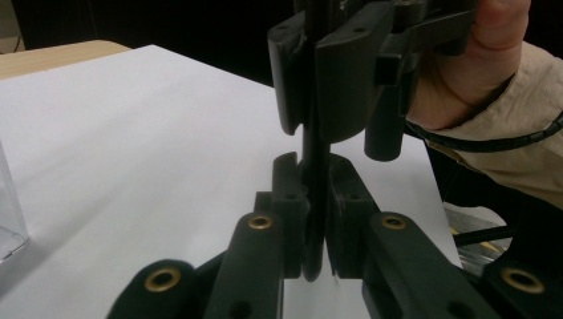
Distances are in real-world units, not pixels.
how far apart the spot at column 355, row 152 and the spot at column 174, row 32
101.8 cm
I need to know which of the spot at column 169, row 23 and the spot at column 376, row 165 is farther from the camera.
The spot at column 169, row 23
Is the spot at column 369, row 182 further away from the camera than the spot at column 174, row 32? True or false?
False
Please report the distance between the lens and the spot at column 153, row 88.
38.1 cm
